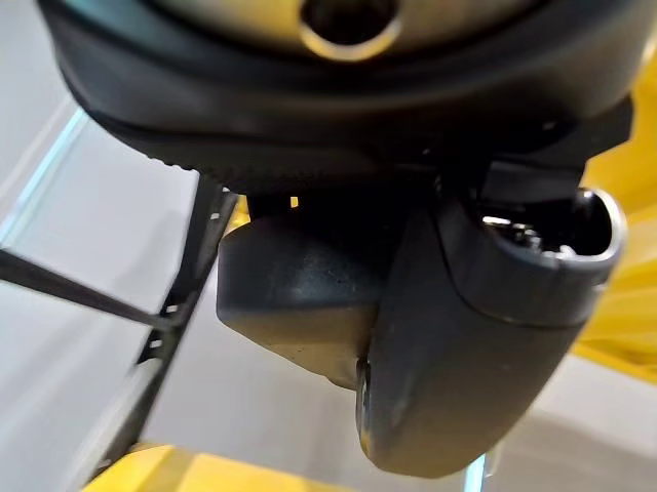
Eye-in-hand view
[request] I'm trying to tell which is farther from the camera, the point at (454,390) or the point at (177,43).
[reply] The point at (454,390).
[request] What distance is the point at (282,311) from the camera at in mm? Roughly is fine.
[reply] Approx. 83 mm.
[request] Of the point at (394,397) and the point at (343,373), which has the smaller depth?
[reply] The point at (394,397).
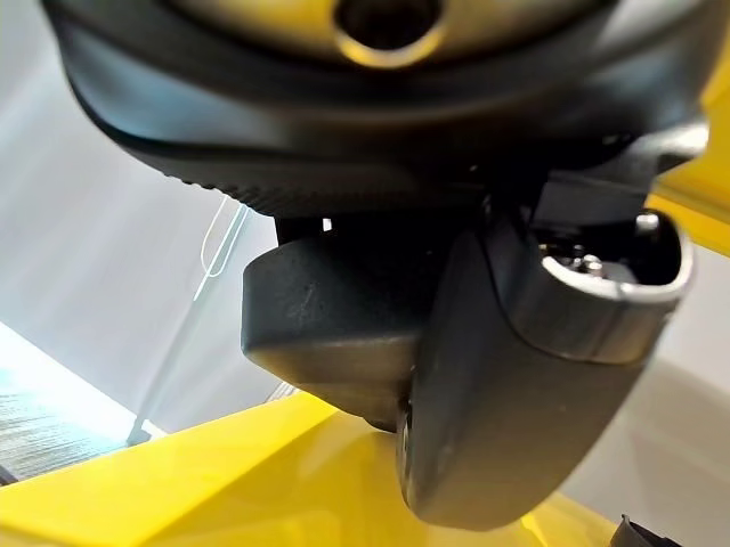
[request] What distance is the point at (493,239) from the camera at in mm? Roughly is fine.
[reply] Approx. 52 mm.
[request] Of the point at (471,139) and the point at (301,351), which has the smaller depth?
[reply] The point at (471,139).
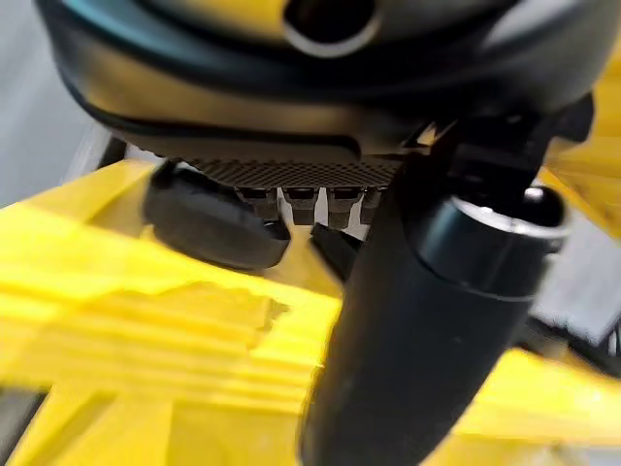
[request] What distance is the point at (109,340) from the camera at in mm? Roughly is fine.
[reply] Approx. 140 mm.
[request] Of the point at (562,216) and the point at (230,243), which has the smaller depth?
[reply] The point at (562,216).
